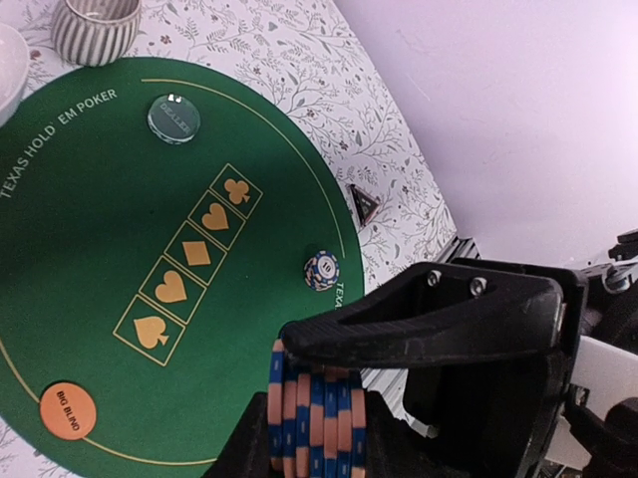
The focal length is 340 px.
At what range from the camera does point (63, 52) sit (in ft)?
0.793

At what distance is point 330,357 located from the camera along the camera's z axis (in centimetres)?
7.7

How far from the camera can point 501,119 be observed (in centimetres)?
62.8

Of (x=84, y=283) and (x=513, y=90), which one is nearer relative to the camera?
(x=84, y=283)

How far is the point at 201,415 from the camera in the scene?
10.83 inches

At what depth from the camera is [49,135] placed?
9.61 inches

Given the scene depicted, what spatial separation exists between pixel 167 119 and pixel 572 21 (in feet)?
2.408

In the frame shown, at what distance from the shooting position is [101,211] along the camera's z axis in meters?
0.267

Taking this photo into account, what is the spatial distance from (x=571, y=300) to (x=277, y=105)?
1.456 feet

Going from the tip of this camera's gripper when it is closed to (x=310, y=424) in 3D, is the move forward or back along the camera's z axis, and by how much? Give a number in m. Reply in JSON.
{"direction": "back", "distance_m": 0.021}

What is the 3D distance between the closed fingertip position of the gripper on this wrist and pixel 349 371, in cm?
2.0

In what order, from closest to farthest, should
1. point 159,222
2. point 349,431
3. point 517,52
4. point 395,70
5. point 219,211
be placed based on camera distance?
point 349,431, point 159,222, point 219,211, point 517,52, point 395,70

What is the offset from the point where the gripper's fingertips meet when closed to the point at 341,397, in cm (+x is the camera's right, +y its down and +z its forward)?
(0.6, -1.2, -1.7)

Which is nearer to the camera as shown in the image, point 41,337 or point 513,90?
point 41,337

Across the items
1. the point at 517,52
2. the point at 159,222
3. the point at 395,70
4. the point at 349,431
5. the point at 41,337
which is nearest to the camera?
the point at 349,431

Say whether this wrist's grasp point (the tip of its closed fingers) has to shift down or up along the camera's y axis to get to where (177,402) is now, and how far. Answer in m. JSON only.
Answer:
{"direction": "down", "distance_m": 0.101}

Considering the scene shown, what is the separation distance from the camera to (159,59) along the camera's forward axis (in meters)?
0.347

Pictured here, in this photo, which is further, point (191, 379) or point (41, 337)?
point (191, 379)

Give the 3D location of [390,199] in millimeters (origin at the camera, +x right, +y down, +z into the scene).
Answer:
(128, -60, 577)

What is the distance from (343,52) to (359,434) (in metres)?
0.705

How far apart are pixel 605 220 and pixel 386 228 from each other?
1.657 ft

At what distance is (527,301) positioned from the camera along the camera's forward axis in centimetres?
8.0

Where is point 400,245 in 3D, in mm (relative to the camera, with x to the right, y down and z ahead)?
(141, 18, 559)

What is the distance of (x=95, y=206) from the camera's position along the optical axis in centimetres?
26.5

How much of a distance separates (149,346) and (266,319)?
0.426ft

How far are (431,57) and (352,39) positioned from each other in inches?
7.26

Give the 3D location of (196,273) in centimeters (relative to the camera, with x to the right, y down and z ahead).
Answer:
(-11.6, 3.8, 31.7)
